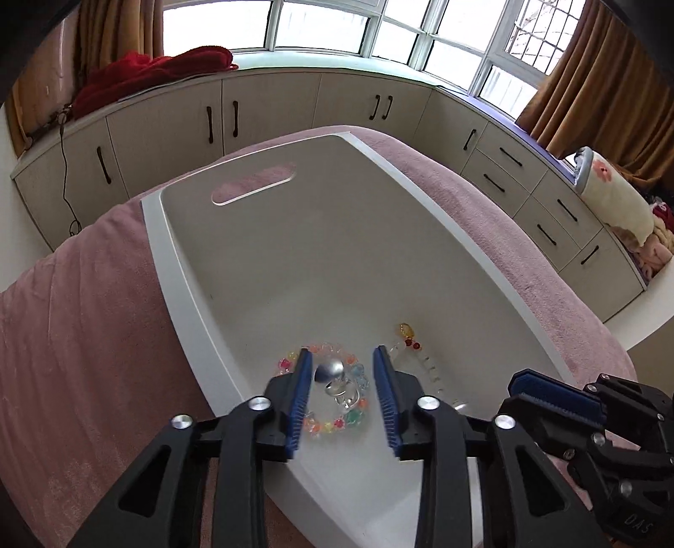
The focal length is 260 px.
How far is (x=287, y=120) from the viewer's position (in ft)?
2.477

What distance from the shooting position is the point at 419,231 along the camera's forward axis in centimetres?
18.0

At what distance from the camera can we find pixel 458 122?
97.6 centimetres

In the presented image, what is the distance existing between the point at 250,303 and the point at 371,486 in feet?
0.605

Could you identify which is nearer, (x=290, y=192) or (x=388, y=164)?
(x=388, y=164)

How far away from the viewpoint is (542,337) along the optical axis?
5.17 inches

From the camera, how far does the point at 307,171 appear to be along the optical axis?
21.6 cm

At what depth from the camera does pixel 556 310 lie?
24.2 centimetres

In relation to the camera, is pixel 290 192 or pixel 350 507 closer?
pixel 350 507

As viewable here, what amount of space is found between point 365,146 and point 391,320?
15.5cm

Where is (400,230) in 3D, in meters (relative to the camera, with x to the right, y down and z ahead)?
(0.048, -0.048, 0.196)

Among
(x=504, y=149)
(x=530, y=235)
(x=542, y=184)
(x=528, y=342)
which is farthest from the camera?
(x=530, y=235)

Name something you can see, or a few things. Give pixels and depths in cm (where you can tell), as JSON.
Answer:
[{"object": "pink blanket", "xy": [84, 321]}, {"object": "multicoloured bead bracelet", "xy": [326, 390]}, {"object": "white tray", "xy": [176, 270], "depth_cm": 11.1}]

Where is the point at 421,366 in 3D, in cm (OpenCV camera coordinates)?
(7.2, 6.6, 21.3)

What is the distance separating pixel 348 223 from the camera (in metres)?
0.245

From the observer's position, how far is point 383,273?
235 millimetres

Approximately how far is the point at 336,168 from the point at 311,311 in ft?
0.430

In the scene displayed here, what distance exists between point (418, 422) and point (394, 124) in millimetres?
1336
